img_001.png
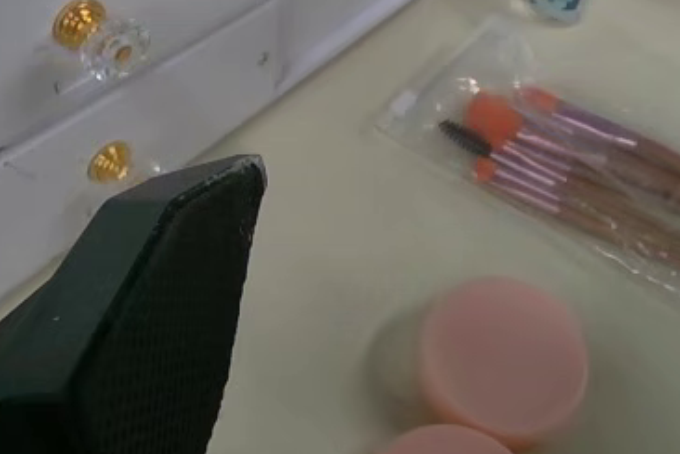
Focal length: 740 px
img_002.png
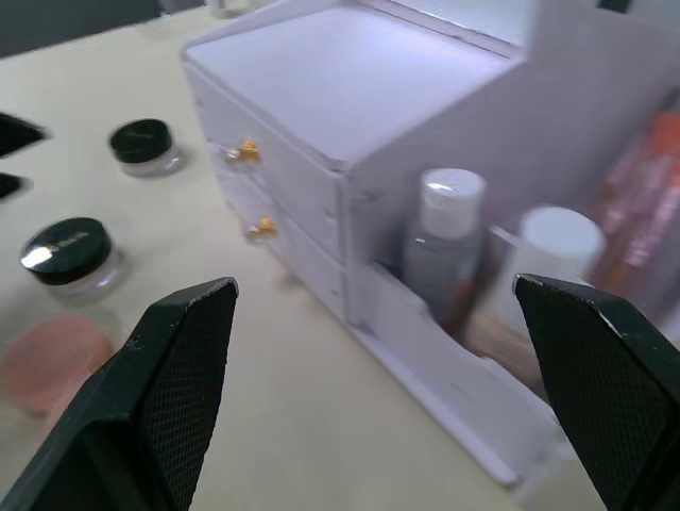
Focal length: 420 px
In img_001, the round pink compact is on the right.
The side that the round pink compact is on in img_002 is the left.
